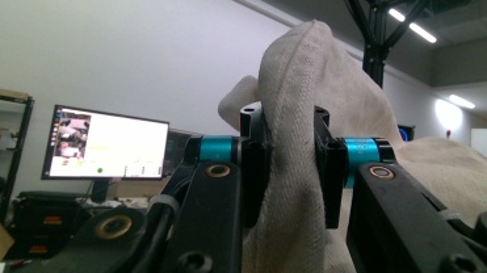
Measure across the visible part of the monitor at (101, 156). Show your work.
Real size ≈ 59.1 cm
Edge pixels: (47, 148), (161, 166)
Apparent size = √((161 - 47)² + (166 - 148)²) = 115 px
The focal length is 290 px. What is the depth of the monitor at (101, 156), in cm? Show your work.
Depth = focal length × real size / apparent size = 290 × 59.1 / 115 = 149.0 cm
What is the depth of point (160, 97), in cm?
299.4
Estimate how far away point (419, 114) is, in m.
5.54
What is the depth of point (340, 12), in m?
4.36
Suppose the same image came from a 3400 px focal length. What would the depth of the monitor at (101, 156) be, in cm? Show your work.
Depth = focal length × real size / apparent size = 3400 × 59.1 / 115 = 1747.3 cm
